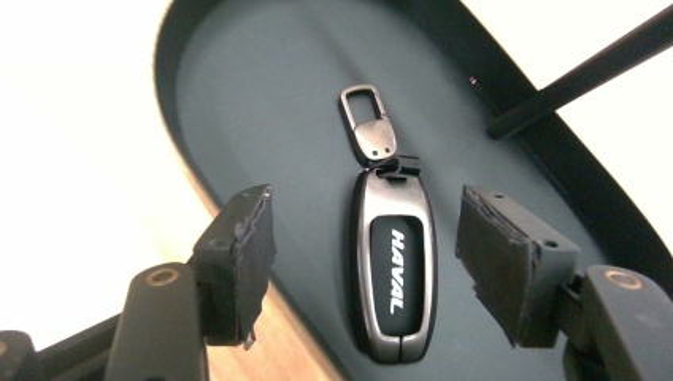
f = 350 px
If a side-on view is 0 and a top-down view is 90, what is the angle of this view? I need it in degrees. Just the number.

76

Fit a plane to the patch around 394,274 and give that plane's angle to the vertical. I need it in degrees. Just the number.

85

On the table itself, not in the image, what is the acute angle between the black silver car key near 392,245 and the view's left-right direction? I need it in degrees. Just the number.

90

